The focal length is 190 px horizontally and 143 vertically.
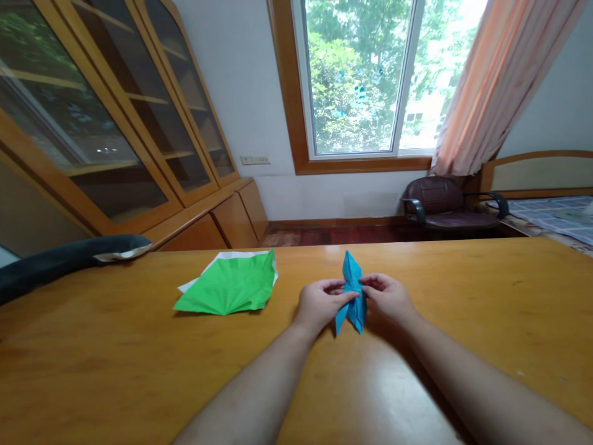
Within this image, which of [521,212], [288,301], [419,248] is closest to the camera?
[288,301]

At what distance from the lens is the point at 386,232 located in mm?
1748

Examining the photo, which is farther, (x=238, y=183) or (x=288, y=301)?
(x=238, y=183)

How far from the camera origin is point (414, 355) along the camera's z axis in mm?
275

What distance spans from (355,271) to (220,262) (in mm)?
405

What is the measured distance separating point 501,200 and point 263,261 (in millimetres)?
1651

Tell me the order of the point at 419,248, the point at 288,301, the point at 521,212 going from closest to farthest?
the point at 288,301 < the point at 419,248 < the point at 521,212

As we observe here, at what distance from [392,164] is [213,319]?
1.756 meters

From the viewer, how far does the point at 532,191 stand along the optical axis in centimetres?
141.6

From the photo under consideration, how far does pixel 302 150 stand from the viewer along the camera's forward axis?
5.133 ft

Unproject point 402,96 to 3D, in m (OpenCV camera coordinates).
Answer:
(0.756, -1.192, 1.271)

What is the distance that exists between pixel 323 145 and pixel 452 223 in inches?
184.79

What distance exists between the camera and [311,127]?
1.464m

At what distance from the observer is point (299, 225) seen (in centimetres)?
203.5

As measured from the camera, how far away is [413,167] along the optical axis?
156.9 cm

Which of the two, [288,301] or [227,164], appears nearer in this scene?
[288,301]

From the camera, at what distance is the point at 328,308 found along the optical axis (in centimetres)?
32.4

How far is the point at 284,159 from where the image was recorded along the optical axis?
1.672 meters

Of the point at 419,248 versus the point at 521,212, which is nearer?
the point at 419,248

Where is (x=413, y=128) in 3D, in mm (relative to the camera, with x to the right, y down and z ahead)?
(4642, -4981, 7046)

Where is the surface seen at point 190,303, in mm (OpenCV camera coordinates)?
(-216, 226, 440)

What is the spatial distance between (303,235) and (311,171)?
2.614 ft

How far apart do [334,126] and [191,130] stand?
4.432 meters
